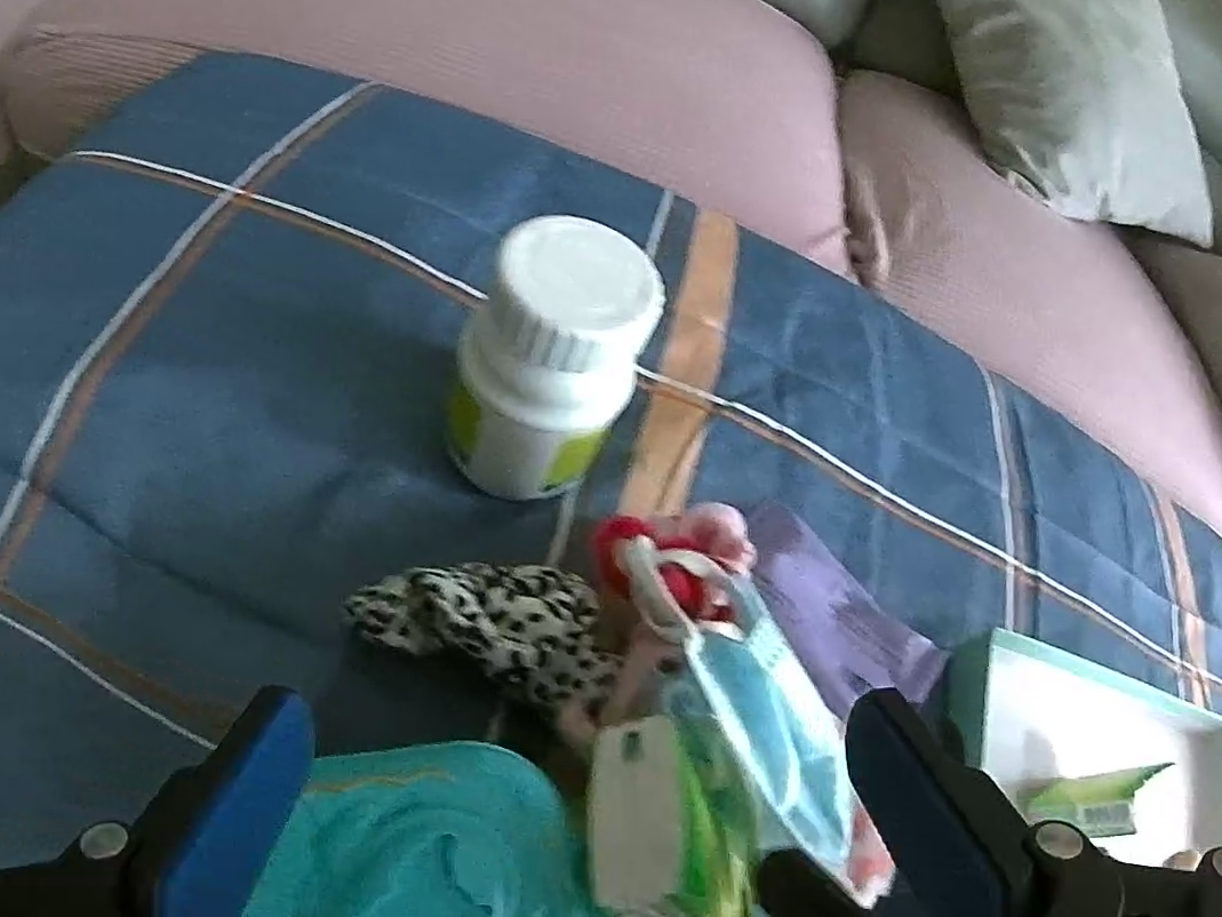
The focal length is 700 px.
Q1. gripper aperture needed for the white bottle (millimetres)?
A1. 56 millimetres

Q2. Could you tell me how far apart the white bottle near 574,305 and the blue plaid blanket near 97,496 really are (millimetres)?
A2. 179 millimetres

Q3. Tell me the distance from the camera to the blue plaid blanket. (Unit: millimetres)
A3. 210 millimetres

